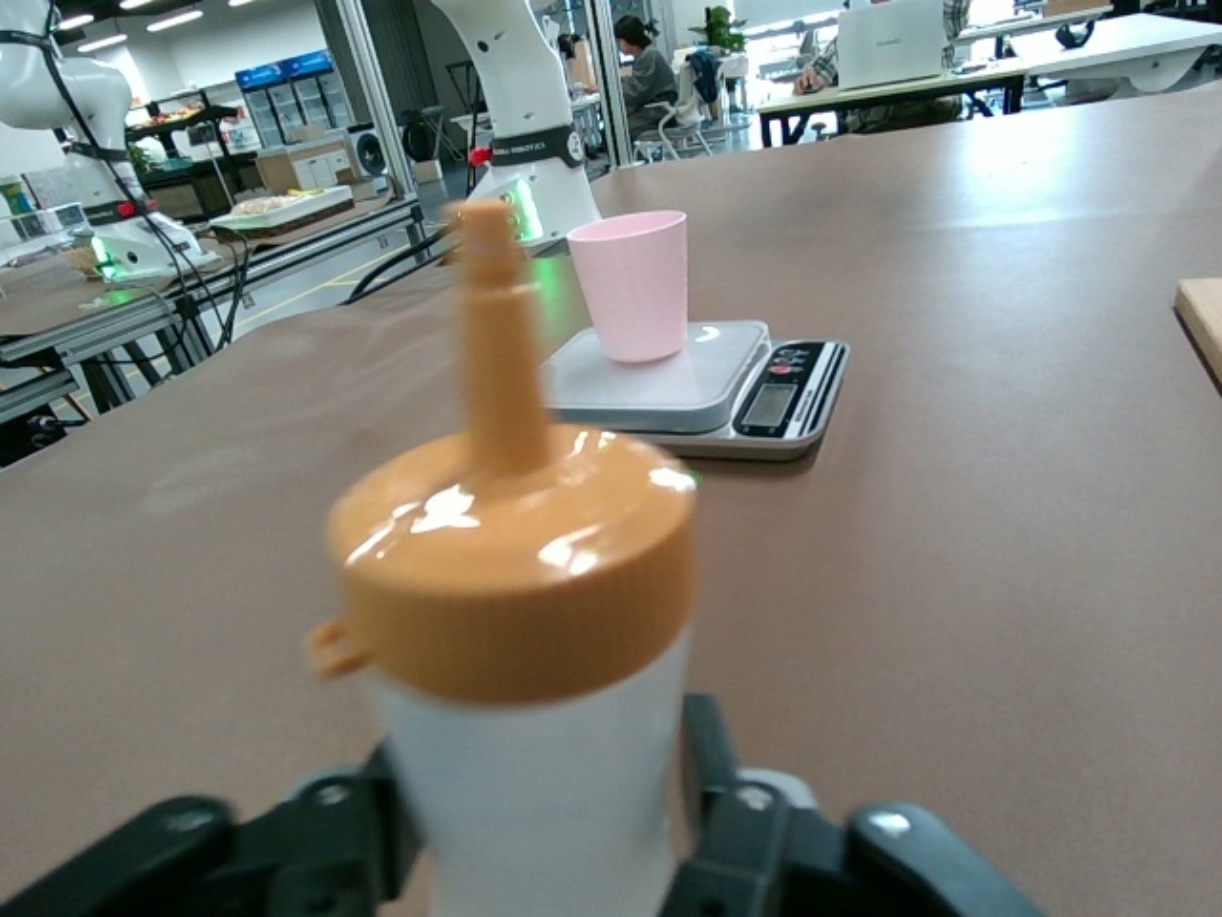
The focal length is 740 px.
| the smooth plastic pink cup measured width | 0.064 m. |
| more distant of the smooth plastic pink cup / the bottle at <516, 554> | The smooth plastic pink cup. |
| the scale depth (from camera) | 0.442 m. |
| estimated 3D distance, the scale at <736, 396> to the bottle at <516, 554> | 0.363 m. |
